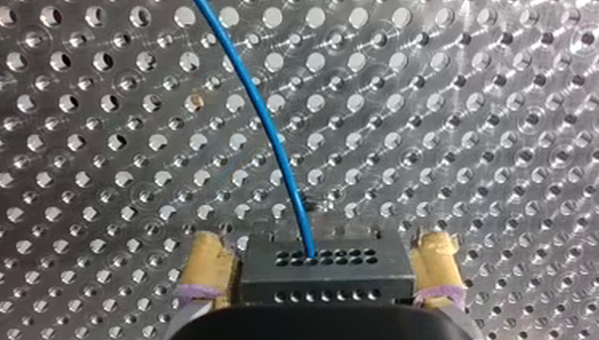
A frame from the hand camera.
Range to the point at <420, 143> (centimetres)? 24.6 centimetres
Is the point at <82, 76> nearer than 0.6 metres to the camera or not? Yes
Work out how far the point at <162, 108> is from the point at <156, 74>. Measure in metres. 0.016 metres
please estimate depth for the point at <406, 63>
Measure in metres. 0.231 metres
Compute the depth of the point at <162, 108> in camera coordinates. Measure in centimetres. 23.8 centimetres
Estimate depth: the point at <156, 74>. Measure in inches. 9.1 inches
